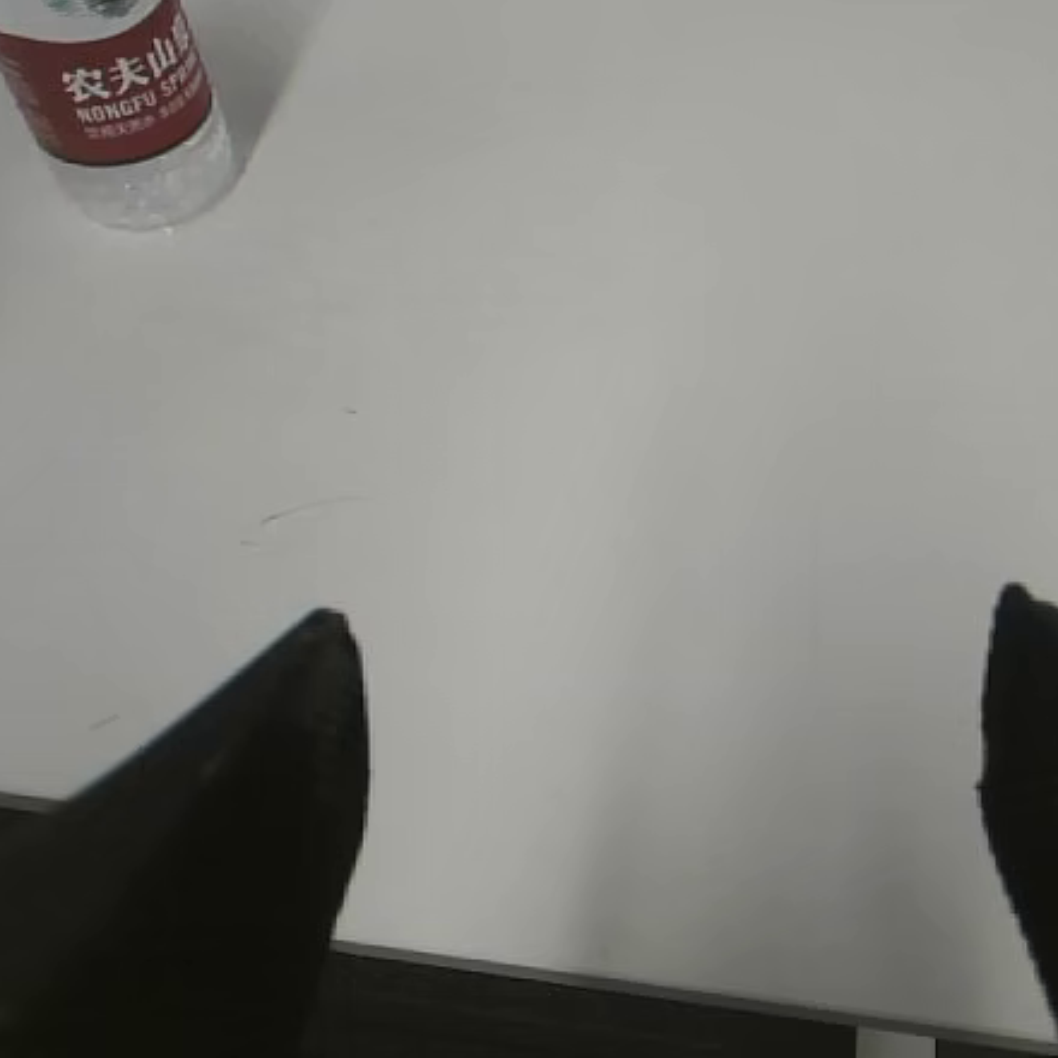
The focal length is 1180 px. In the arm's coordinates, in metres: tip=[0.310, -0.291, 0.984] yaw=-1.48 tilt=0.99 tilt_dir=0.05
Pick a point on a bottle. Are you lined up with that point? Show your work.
Bottle: pixel (114, 73)
Spot straight below the gripper: (605, 985)
Offset right in the image ~ -0.167 m
Offset up in the image ~ 0.265 m
Image right, in the arm's axes = (cos(yaw), sin(yaw)) = (cos(-1.48), sin(-1.48)) = (0.091, -0.996)
Image up, in the arm's axes = (-sin(yaw), cos(yaw)) = (0.996, 0.091)
Move = offset right * image right + offset up * image up = -0.167 * (0.091, -0.996) + 0.265 * (0.996, 0.091) = (0.249, 0.190) m
Goal = tip + move = (0.310, -0.291) + (0.249, 0.190) = (0.559, -0.101) m
Length of the move = sqrt(0.249**2 + 0.190**2) = 0.313 m
Lined up (within 0.02 m)? 0.313 >= 0.02, so no
